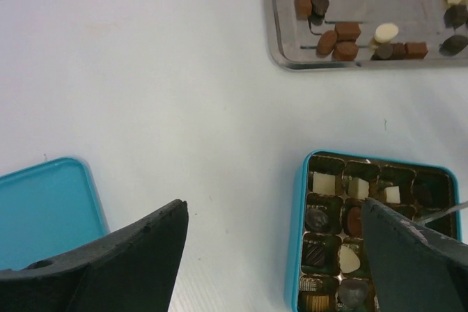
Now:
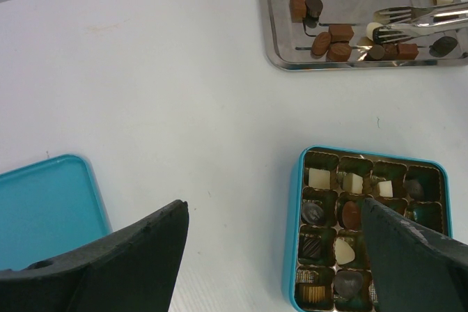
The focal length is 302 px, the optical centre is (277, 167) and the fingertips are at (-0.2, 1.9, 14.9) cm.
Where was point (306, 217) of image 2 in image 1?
[310, 223]
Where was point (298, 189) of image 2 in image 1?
[302, 193]
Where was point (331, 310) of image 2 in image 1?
out of view
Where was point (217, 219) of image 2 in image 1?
[218, 225]
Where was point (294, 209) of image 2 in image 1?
[297, 215]
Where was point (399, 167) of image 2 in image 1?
[407, 172]
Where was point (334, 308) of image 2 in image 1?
out of view
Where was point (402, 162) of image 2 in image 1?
[410, 167]
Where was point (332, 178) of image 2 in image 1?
[337, 184]
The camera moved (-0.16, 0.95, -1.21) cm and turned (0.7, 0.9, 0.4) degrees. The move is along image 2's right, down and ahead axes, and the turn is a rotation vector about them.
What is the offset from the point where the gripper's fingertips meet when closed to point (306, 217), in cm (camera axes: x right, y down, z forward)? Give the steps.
In image 1: (310, 223)
Lens distortion: small
With the camera's turn undone = (310, 223) rotated by (-0.7, -0.9, -0.4) degrees = (306, 227)
Disparity in y = 227 - 217 = 10 px
Pixels from centre = 227 - 167 = 60 px
Depth = (focal length · move down - pixels from centre · move ahead) / disparity = (302 · 0.95 - 60 · (-1.21)) / 10 = (286.9 - (-72.6)) / 10 = 359.5 / 10 = 36.0 cm
Right of the camera = (x - centre x) · depth / focal length = (306 - 277) · 36.0 / 302 = 3.5 cm
Down from the camera = (y - centre y) · depth / focal length = (217 - 167) · 36.0 / 302 = 6.0 cm
Offset = (right, down, depth) - fingertips = (3.5, 6.0, 36.0) - (-0.2, 1.9, 14.9) = (3.7, 4.1, 21.1) cm
Would the fingertips close on that exact spot? no
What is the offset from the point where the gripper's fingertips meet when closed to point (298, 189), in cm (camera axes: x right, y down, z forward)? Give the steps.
In image 1: (302, 193)
Lens distortion: small
With the camera's turn undone = (302, 193) rotated by (-0.7, -0.9, -0.4) degrees = (297, 197)
Disparity in y = 197 - 189 = 8 px, too small to triangulate
Estimated depth ≈ 33.8 cm
Right of the camera = (x - centre x) · depth / focal length = (298 - 277) · 33.8 / 302 = 2.4 cm
Down from the camera = (y - centre y) · depth / focal length = (189 - 167) · 33.8 / 302 = 2.5 cm
Offset = (right, down, depth) - fingertips = (2.4, 2.5, 33.8) - (-0.2, 1.9, 14.9) = (2.6, 0.6, 18.9) cm
Would the fingertips close on that exact spot? no
